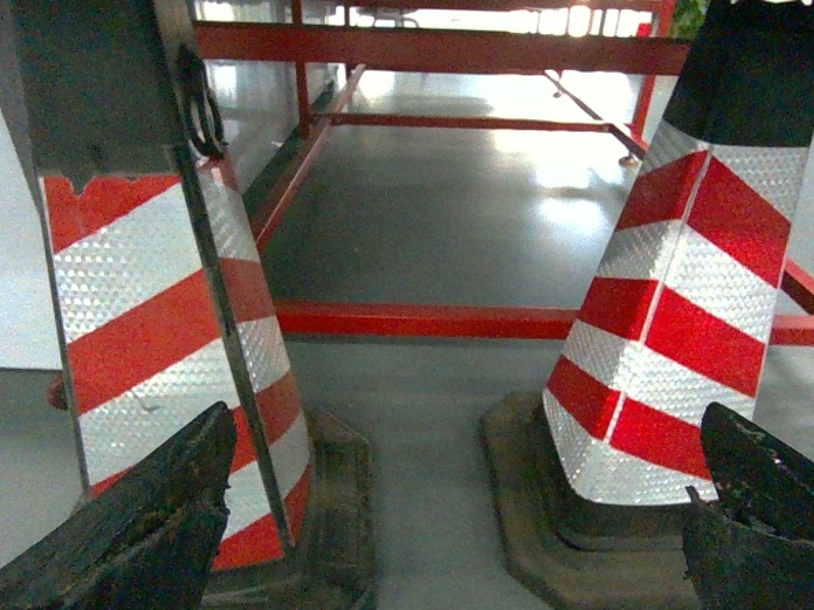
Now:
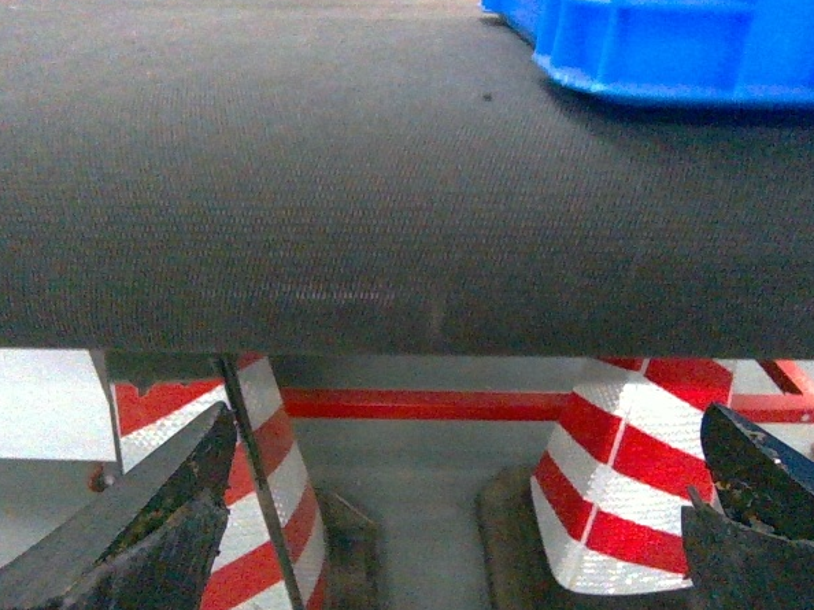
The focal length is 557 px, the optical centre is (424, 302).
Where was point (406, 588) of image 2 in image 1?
[403, 508]
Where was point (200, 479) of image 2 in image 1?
on the gripper
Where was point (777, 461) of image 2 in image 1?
on the gripper
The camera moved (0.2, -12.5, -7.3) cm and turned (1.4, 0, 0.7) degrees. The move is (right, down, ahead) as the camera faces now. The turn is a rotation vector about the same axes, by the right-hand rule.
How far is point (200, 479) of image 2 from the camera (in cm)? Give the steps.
Match in image 1: it moves with the camera, so can't triangulate
Estimated depth ≈ 8.5 cm
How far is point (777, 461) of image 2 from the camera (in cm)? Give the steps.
Match in image 1: it moves with the camera, so can't triangulate
Estimated depth ≈ 8.1 cm
